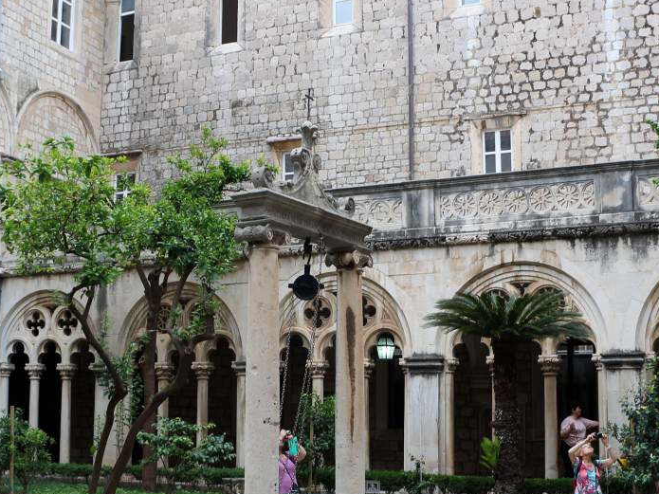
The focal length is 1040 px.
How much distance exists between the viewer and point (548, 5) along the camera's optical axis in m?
19.3

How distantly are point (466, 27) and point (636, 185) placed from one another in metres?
6.69

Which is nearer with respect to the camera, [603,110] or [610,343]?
[610,343]

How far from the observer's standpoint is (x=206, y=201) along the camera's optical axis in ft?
47.2

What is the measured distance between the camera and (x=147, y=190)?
14311 millimetres

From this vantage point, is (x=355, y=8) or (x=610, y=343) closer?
(x=610, y=343)

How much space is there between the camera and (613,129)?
18.6 meters

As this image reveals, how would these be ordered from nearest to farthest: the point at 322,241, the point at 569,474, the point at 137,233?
1. the point at 322,241
2. the point at 137,233
3. the point at 569,474

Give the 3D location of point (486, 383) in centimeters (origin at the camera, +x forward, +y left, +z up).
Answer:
(2012, -298, -261)

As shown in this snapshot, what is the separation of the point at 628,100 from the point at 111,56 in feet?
36.3

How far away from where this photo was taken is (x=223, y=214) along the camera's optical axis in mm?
15014

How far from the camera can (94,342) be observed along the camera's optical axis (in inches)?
509

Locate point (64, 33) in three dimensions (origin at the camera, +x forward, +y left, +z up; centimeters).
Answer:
(2215, 572, 462)

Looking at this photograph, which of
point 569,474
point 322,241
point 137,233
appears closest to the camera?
point 322,241

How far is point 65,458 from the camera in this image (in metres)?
17.7

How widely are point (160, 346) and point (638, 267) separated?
7802 millimetres

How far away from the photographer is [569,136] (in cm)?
1890

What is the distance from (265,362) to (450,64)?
13734mm

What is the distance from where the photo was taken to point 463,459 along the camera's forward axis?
65.5 ft

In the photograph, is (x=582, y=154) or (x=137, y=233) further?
(x=582, y=154)

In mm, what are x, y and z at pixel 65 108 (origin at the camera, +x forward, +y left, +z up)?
(21924, 5641, 2966)

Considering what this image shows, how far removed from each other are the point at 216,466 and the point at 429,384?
168 inches

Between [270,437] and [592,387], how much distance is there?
13994 mm
